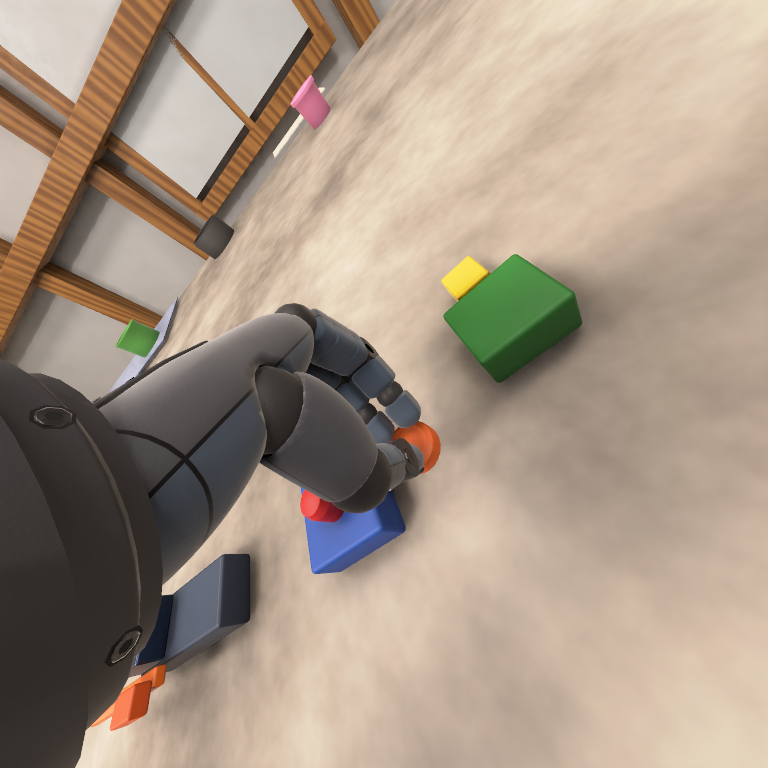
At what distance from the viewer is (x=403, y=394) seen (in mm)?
148

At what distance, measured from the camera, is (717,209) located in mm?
140

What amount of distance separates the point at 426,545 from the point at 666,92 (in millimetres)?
315

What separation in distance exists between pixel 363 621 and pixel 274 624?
8.6 centimetres

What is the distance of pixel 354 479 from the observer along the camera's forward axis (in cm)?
8.3

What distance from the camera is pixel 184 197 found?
4.854 feet

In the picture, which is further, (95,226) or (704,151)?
(95,226)

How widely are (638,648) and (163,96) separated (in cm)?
202.6

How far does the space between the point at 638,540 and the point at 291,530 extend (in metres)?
0.222

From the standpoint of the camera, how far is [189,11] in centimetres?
111.3

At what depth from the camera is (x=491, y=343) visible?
6.05 inches

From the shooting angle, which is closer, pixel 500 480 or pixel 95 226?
pixel 500 480

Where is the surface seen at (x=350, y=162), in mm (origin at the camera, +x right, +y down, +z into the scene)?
(-59, -392, 510)

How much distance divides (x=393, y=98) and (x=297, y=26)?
4.260 ft

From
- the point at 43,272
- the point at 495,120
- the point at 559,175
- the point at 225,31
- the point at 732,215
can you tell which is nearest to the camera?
the point at 732,215

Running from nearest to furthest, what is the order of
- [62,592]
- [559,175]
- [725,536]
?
1. [62,592]
2. [725,536]
3. [559,175]

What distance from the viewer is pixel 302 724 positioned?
0.167m

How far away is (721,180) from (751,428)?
0.128 meters

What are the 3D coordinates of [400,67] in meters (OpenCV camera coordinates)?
(0.031, -0.600, 0.547)

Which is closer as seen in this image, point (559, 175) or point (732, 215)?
point (732, 215)

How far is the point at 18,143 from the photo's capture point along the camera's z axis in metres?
1.250

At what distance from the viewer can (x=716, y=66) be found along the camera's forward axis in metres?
0.168

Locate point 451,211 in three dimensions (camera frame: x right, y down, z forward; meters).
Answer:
(0.063, -0.162, 0.271)
